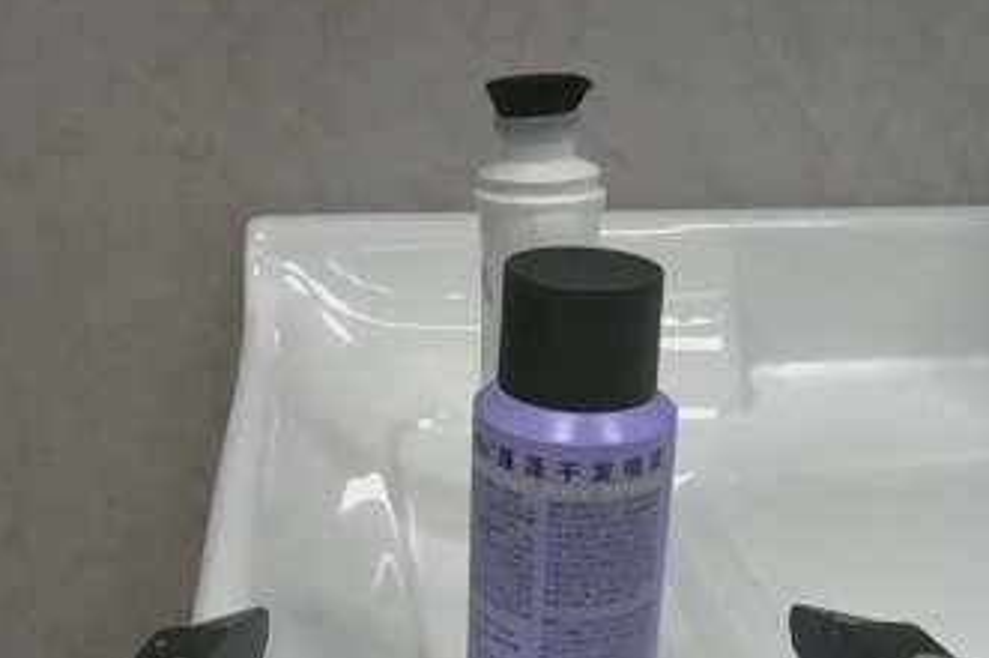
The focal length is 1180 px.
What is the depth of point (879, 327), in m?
0.549
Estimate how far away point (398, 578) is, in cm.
35.0
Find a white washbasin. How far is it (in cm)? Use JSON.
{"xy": [894, 453], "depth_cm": 47.6}
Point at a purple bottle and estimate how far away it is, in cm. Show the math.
Position in the image: (575, 423)
Edge pixels: (472, 488), (669, 494)
Size in the image = √((669 − 472)² + (494 − 488)²) = 197 px
True size ≈ 4.2 cm
Distance from the camera = focal length × true size / size in the image = 1180 × 4.2 / 197 = 25.2 cm
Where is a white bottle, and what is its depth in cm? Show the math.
Position in the image: (536, 195)
Edge pixels: (479, 227), (599, 225)
Size in the image = √((599 − 479)² + (227 − 225)²) = 120 px
True size ≈ 3.6 cm
Distance from the camera = focal length × true size / size in the image = 1180 × 3.6 / 120 = 35.4 cm
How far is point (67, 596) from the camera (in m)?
0.576
